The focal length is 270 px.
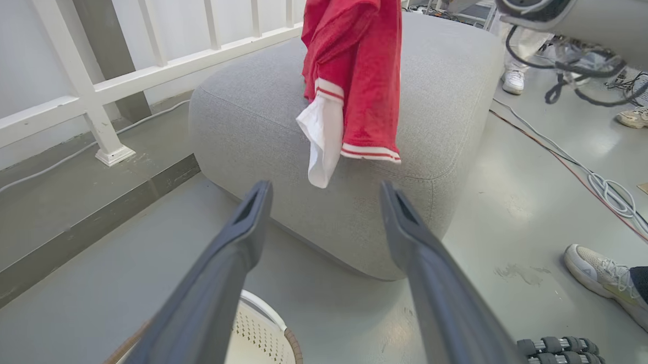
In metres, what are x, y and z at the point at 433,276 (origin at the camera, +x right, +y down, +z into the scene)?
(0.028, 0.024, 0.070)

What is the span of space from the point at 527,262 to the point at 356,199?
0.57m

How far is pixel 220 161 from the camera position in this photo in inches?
21.11

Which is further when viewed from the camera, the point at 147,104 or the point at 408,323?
the point at 147,104

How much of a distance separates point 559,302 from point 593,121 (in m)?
1.23

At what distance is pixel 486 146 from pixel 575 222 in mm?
374

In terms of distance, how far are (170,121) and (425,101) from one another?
0.76 metres

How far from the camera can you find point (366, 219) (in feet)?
1.36

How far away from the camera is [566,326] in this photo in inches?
22.32

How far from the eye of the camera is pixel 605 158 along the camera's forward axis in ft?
3.50

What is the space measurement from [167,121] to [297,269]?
64.0 centimetres

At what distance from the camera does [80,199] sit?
0.58m

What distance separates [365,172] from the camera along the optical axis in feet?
1.29

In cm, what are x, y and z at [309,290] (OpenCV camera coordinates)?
(-3.1, 23.1, 57.7)

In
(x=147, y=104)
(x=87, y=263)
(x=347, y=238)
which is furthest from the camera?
(x=147, y=104)

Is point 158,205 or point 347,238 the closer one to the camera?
point 347,238

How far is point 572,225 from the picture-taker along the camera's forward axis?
0.79m

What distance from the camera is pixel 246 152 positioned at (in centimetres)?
47.9

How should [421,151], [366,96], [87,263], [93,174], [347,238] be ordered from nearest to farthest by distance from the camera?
1. [366,96]
2. [421,151]
3. [347,238]
4. [87,263]
5. [93,174]

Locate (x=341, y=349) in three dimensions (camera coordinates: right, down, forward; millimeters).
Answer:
(32, 315, 504)

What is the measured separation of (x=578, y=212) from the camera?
82.6cm

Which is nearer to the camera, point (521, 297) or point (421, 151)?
point (421, 151)

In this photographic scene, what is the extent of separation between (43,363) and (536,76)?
8.091 feet
